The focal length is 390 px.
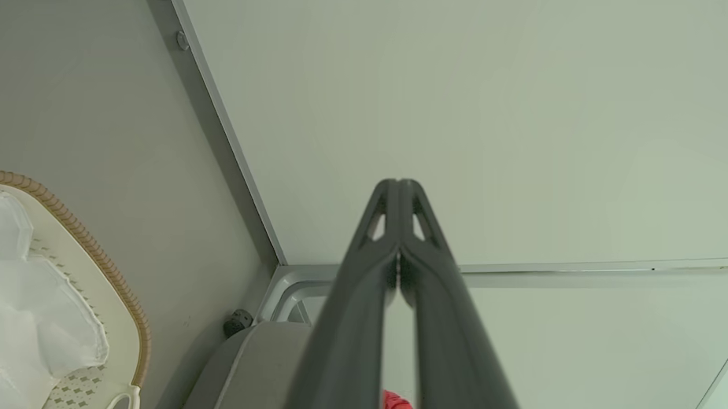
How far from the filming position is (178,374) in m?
0.738

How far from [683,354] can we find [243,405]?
1080 mm

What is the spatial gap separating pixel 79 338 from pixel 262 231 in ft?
1.905

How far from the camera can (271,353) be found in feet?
2.380

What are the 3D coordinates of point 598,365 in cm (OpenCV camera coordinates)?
(65.2, 44.7, 105.0)

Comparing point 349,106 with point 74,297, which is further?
point 349,106

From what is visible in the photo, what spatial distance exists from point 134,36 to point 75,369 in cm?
50.3

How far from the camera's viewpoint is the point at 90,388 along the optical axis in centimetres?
45.5

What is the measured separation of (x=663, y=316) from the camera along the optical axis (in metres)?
0.891

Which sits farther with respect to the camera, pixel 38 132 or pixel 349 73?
pixel 349 73

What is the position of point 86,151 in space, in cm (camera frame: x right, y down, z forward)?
(-39.6, -7.7, 55.6)

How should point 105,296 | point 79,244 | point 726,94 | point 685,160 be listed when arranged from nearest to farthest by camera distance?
point 79,244, point 105,296, point 726,94, point 685,160

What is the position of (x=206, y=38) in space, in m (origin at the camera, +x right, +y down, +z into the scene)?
(-0.274, -0.290, 0.658)

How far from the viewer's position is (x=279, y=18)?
0.617 metres

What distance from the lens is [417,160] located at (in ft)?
2.469

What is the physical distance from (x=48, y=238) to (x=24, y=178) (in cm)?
8.0

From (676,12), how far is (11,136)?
90.2 cm

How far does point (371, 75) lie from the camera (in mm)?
656

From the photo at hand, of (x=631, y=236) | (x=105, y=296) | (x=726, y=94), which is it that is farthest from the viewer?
(x=631, y=236)

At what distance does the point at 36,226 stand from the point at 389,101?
51.5 cm

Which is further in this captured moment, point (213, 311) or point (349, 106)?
point (213, 311)

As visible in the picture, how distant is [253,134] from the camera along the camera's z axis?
2.520ft

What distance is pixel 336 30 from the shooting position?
2.014 feet
